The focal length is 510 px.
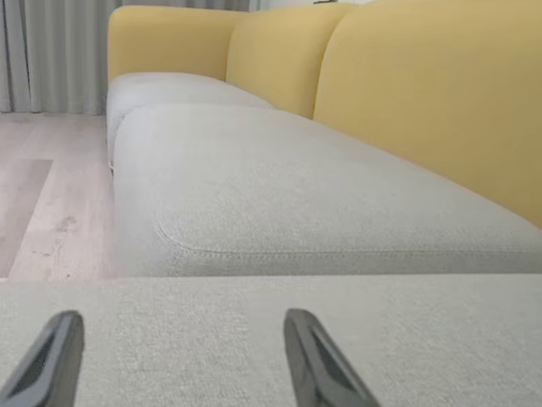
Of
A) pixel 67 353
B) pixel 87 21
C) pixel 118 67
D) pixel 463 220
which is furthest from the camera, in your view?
pixel 87 21

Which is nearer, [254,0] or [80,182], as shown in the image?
[80,182]

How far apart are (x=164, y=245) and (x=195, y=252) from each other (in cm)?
4.4

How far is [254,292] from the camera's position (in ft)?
1.203

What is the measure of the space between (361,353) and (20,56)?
346.5cm

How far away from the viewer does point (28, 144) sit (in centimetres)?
237.1

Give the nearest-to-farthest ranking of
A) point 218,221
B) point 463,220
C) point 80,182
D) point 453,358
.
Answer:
point 453,358, point 218,221, point 463,220, point 80,182

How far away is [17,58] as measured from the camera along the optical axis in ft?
10.360

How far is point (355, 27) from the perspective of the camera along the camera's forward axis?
1.459 metres

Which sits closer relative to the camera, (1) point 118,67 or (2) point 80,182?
(2) point 80,182

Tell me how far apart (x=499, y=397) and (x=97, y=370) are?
0.208 metres

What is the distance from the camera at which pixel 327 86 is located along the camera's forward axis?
1573 mm

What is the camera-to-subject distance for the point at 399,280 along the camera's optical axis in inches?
16.94

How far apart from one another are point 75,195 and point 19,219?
0.973ft

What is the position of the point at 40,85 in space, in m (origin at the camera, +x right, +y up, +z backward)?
(-1.497, 0.785, -3.248)

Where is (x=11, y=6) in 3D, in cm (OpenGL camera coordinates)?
(-158.2, 121.8, -307.4)

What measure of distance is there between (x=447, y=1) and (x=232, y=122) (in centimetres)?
48.2

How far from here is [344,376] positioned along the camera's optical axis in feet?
0.282

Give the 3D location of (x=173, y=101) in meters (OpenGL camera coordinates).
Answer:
(-0.295, 0.305, -1.560)

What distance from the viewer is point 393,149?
1199 millimetres

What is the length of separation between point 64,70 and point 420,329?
3.409 meters

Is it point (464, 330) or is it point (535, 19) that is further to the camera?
point (535, 19)

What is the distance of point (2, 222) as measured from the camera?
1.397 metres
